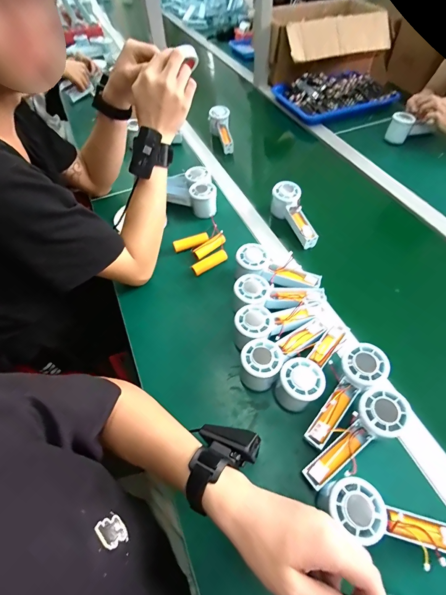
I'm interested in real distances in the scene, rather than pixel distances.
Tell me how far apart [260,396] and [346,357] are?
13.6cm

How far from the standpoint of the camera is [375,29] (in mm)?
972

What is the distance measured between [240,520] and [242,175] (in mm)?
1837

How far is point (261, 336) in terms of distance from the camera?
0.44 m

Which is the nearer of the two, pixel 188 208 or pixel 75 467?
pixel 75 467

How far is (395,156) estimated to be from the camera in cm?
83.9

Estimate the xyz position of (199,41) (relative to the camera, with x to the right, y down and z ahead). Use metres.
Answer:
(-0.110, -1.210, 1.427)

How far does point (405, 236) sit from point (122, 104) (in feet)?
2.73

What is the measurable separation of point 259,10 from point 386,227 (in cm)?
78.0

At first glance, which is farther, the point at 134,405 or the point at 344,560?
the point at 134,405

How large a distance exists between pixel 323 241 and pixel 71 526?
1.02m

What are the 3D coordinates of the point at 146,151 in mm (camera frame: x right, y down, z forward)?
(-113, -217, 450)

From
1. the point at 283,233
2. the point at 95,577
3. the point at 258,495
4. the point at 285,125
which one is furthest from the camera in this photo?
the point at 285,125

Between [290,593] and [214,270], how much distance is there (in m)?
0.46

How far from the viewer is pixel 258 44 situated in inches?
39.72

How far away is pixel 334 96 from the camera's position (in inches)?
37.06

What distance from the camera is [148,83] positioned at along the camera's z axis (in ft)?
1.46

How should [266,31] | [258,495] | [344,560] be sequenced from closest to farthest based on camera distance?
[344,560]
[258,495]
[266,31]

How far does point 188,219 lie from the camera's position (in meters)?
0.69

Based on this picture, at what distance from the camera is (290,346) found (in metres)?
0.45

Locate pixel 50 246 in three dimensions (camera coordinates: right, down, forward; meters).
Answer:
(-0.240, -0.071, 0.425)

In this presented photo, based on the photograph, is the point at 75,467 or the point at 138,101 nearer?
the point at 75,467

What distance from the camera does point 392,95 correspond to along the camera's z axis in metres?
0.91
